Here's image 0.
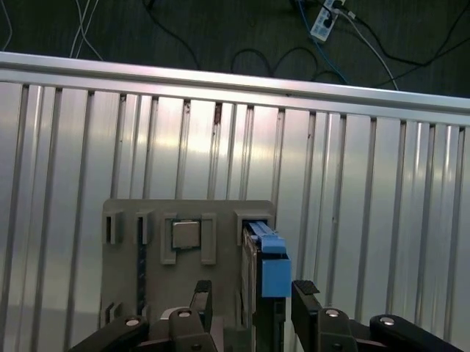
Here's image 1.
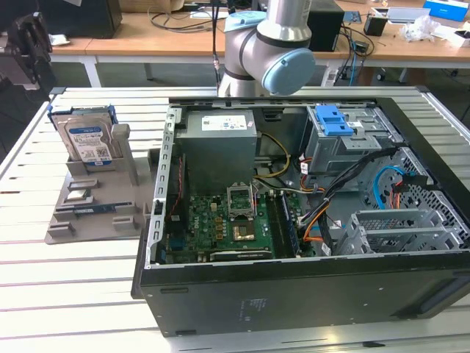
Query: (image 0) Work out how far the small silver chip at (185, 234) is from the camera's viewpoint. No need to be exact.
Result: 14 inches
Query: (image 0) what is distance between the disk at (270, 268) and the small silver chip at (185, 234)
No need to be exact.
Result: 6 inches
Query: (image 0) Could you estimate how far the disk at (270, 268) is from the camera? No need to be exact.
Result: 8 inches
